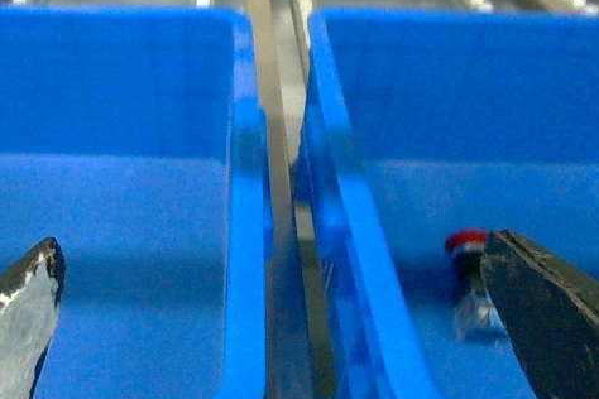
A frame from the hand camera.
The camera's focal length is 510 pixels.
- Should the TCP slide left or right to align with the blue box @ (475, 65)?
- Right
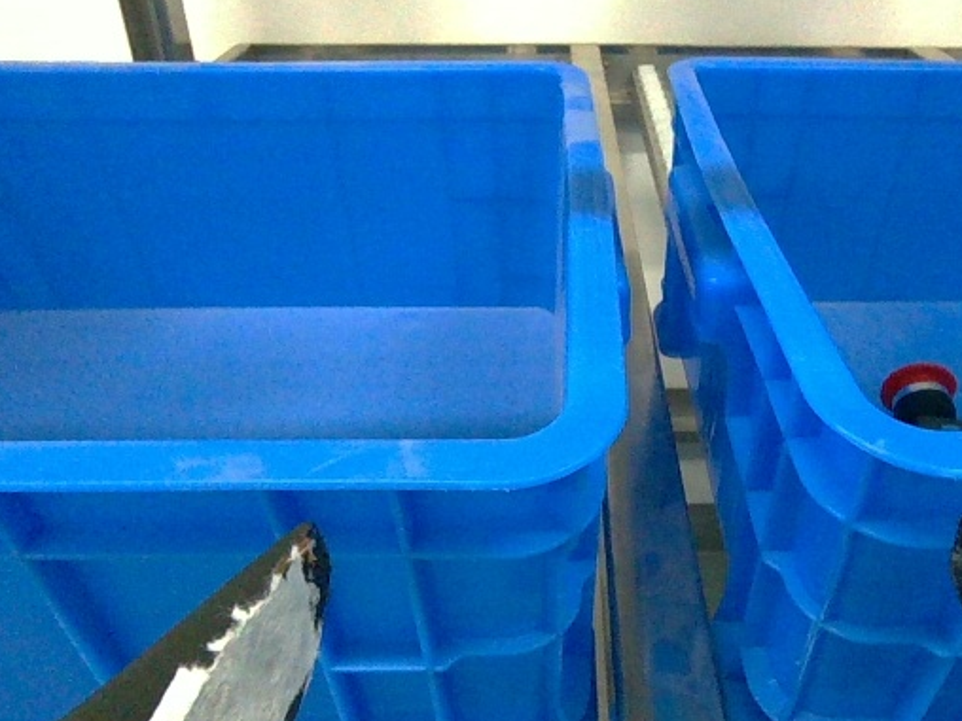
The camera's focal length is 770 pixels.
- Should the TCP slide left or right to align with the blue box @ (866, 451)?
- Right
